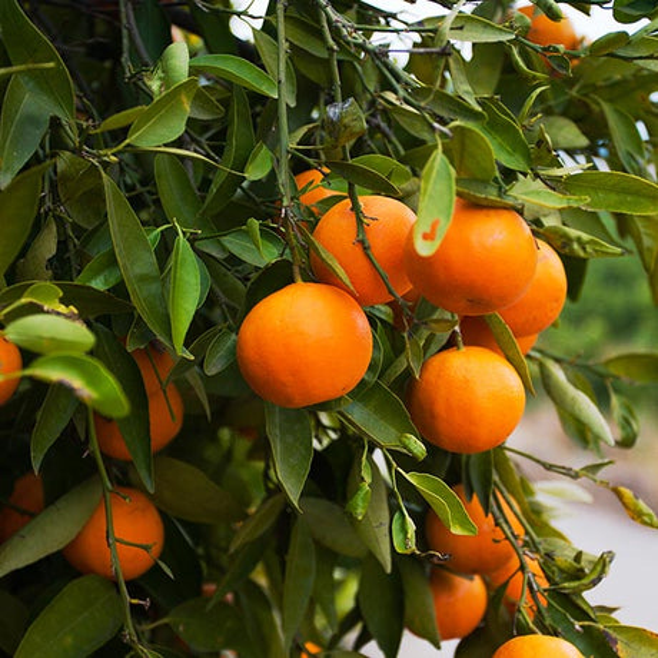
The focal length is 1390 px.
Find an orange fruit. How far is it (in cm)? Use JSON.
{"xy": [303, 345], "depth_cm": 65.7}
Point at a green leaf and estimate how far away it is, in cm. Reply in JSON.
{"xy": [136, 261], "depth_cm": 68.3}
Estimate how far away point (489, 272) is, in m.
0.645
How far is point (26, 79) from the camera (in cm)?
69.2
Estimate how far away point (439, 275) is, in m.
0.651
